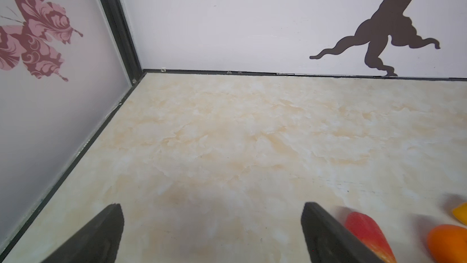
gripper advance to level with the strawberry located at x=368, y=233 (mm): 48
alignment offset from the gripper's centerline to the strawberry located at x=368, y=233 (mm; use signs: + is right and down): [+151, +93]
